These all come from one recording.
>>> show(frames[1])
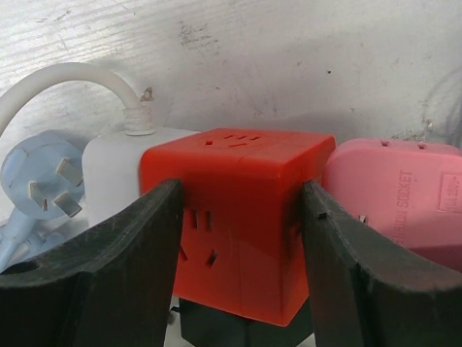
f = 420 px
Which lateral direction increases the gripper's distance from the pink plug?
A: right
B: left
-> B
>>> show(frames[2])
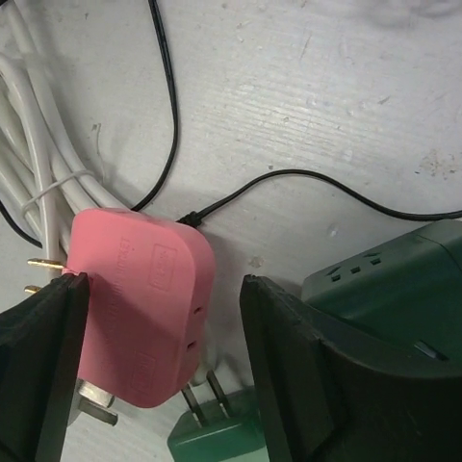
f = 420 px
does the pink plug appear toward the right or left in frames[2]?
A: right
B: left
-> B
